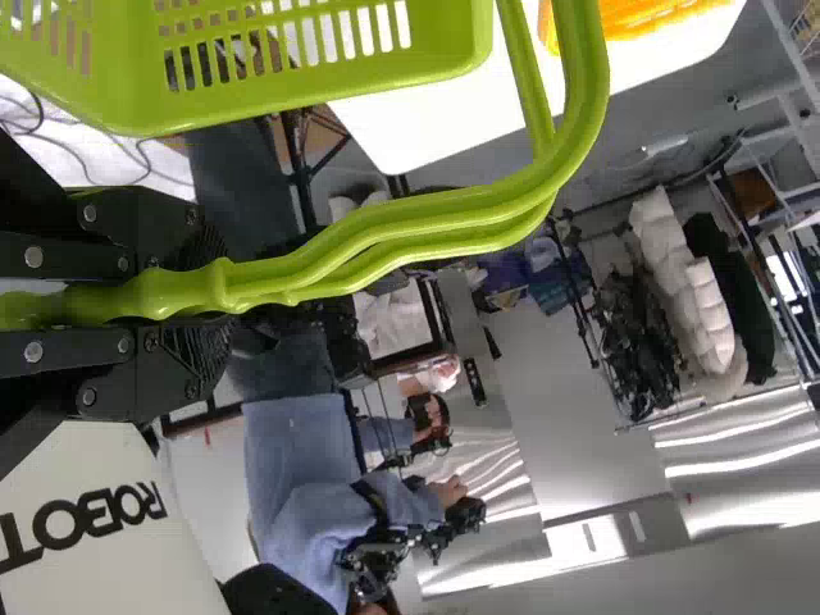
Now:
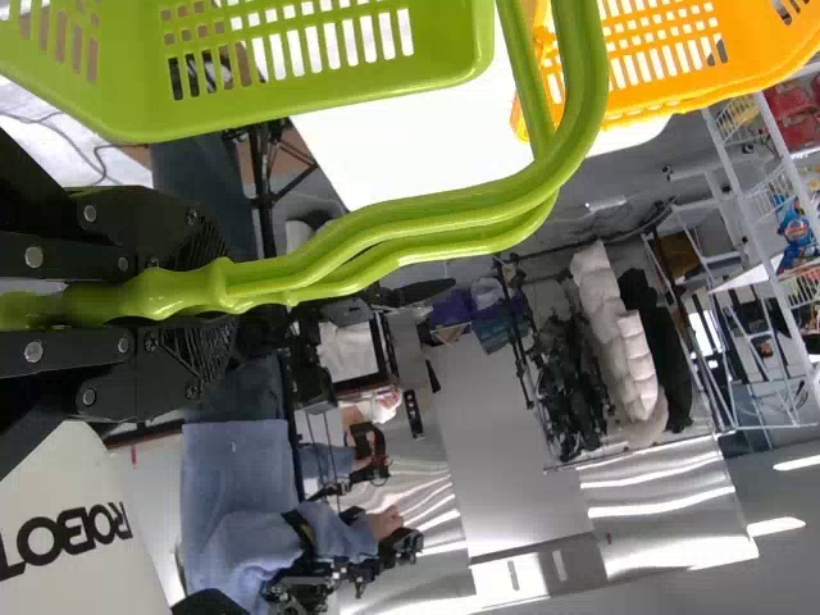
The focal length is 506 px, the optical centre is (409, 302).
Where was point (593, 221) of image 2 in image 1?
[653, 165]
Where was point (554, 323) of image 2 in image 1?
[615, 279]
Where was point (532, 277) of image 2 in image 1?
[588, 233]
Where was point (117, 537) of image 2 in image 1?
[148, 517]
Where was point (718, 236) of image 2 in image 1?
[796, 167]
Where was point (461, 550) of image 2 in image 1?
[534, 514]
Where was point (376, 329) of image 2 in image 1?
[427, 299]
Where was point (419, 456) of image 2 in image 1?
[483, 424]
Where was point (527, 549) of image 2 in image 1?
[601, 511]
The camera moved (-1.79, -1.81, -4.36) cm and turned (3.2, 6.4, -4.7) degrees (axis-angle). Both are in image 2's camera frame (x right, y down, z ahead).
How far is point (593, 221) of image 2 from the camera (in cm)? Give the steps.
In image 1: (653, 165)
Lens distortion: small
Corrected for the turn = (653, 165) rotated by (-3.2, -6.4, 4.7) degrees = (593, 217)
Shift in y = 217 - 221 = -4 px, too small to triangulate
Estimated depth ~ 341.6 cm
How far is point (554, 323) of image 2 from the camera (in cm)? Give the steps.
In image 1: (615, 279)
Lens distortion: small
Corrected for the turn = (615, 279) rotated by (-3.2, -6.4, 4.7) degrees = (552, 322)
Shift in x = 552 - 554 = -2 px, too small to triangulate
Estimated depth ~ 316.6 cm
